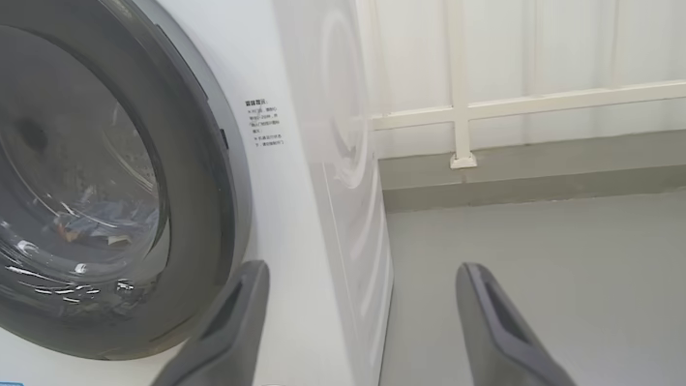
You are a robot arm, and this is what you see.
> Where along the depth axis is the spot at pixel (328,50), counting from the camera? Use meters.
Roughly 0.595 meters.
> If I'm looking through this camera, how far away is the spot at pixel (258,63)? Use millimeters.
The camera is 438 millimeters from the spot at pixel (258,63).
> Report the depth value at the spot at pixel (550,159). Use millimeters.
The camera is 1307 millimeters from the spot at pixel (550,159).
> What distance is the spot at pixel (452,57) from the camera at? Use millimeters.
Maybe 1284 millimeters.
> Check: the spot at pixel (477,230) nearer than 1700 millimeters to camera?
yes
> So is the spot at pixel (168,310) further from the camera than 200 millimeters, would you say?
yes
